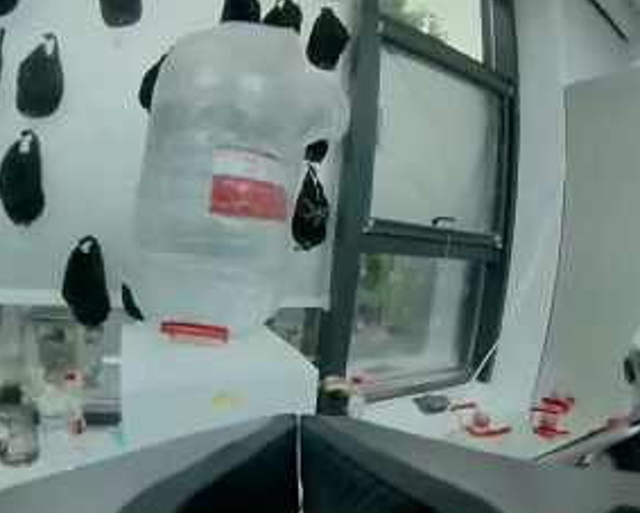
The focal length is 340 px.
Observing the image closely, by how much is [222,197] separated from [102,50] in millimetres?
850

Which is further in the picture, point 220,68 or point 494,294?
point 494,294

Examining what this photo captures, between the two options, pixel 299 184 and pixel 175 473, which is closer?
pixel 175 473

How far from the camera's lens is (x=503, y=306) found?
1.59 metres

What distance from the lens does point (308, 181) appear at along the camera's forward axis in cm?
116.6

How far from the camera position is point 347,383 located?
3.567 feet

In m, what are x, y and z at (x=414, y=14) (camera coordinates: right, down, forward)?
(0.445, -1.084, 1.325)

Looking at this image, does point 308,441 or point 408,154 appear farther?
point 408,154

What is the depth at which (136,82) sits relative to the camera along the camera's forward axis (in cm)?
88.7

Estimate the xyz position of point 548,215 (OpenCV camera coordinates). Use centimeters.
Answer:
(102.3, -17.7, 138.6)

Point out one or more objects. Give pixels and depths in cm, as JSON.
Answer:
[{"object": "dispenser", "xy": [213, 369], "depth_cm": 45.3}]

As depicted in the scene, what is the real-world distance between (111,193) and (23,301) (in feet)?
1.45

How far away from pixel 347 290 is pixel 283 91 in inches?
32.27

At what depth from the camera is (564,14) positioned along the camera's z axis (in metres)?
1.33

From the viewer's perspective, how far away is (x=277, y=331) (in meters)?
1.23

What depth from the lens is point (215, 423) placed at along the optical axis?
1.444 feet

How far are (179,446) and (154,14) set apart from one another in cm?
124.4

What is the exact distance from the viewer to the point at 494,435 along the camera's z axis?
0.93 metres
